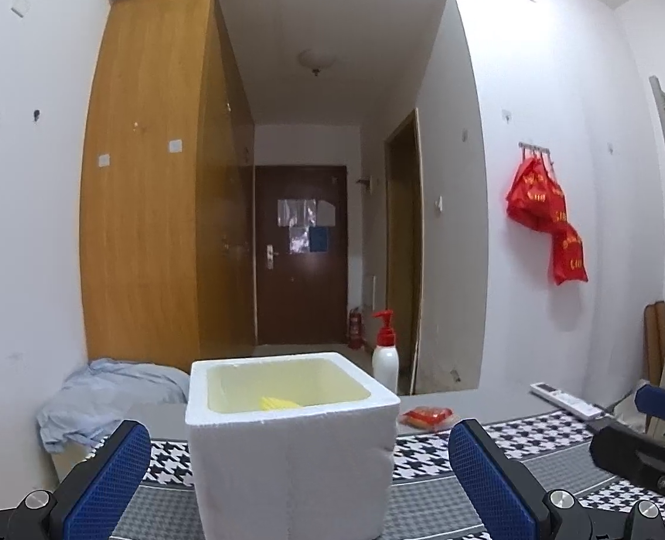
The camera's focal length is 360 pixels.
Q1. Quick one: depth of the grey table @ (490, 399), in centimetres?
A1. 66.5 cm.

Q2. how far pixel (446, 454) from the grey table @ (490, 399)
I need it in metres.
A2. 0.255 m.

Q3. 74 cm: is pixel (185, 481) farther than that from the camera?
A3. No.

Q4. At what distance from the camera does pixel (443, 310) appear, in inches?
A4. 78.3 in.

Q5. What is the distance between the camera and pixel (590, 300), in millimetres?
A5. 1598 mm.

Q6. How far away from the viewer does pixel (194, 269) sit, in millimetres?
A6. 1469 mm.

